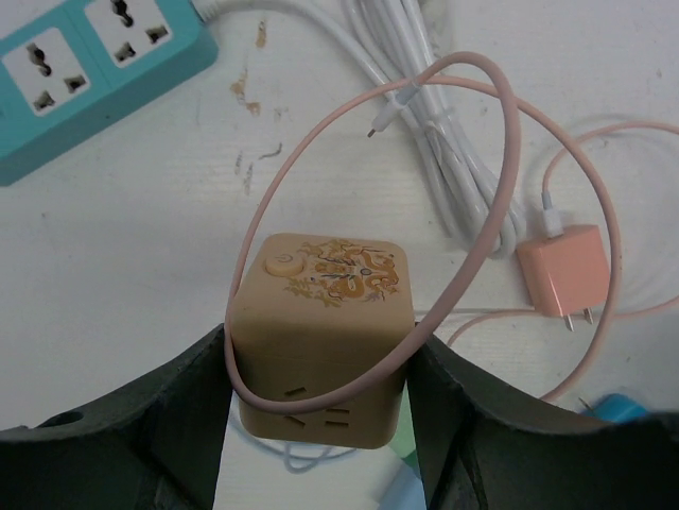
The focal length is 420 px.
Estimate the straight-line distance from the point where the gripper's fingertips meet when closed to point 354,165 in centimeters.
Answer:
12.5

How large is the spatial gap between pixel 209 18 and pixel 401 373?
0.218 meters

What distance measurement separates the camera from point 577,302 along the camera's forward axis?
0.228m

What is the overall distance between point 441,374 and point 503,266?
0.176m

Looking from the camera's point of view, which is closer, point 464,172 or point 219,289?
point 464,172

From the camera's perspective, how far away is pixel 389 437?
13.3 cm

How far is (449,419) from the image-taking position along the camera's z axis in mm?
82

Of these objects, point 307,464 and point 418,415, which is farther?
point 307,464

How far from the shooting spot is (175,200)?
0.246 metres

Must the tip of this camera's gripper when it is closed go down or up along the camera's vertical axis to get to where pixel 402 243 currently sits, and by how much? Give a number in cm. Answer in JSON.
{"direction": "up", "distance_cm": 3.3}

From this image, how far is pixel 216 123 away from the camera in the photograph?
0.790 ft

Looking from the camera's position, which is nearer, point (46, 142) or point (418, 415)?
point (418, 415)

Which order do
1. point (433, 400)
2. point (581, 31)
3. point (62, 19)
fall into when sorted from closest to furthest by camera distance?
1. point (433, 400)
2. point (62, 19)
3. point (581, 31)

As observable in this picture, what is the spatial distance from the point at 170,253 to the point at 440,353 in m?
0.195

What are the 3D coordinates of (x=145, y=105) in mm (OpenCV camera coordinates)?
(-117, -89, 239)

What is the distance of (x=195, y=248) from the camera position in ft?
0.818

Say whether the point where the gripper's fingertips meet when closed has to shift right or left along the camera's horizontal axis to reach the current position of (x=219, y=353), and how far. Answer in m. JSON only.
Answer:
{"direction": "left", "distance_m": 0.027}

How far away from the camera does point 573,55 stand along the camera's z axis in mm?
238

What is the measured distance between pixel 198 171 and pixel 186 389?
18.1 centimetres

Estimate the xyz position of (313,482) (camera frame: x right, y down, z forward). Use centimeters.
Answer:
(-2.1, 14.6, 26.8)

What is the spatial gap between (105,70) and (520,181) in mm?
235

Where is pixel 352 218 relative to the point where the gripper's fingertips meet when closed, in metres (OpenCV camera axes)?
(0.012, -0.048, 0.100)

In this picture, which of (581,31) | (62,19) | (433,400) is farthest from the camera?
(581,31)

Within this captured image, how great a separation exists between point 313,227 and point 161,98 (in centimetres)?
11.6

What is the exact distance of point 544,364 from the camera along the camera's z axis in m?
0.260

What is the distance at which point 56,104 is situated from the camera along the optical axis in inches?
8.27

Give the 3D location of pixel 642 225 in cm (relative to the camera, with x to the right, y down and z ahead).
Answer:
(18.1, -2.0, 25.0)
